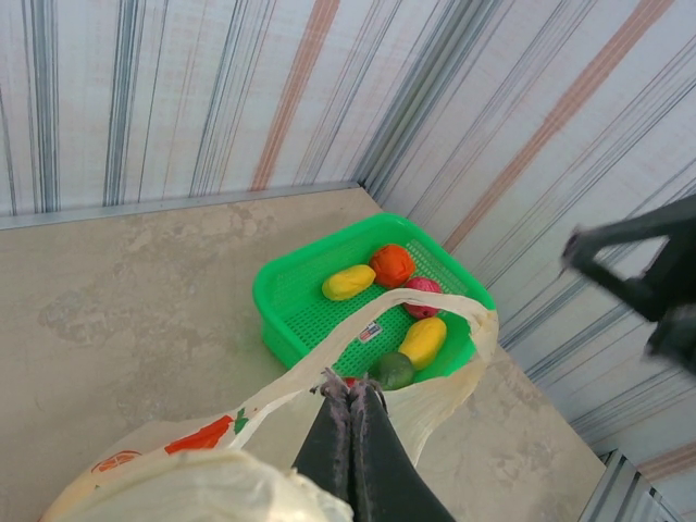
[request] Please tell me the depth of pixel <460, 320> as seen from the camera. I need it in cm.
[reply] I'd estimate 71.5 cm.
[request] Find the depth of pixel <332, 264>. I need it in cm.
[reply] The depth is 66.5 cm.
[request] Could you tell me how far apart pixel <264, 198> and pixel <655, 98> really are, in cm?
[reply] Roughly 64.5 cm in a straight line.
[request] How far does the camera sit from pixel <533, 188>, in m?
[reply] I'd estimate 0.763 m.
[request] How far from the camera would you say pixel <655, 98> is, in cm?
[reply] It's about 61.7 cm away.
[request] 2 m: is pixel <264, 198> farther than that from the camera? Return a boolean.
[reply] false
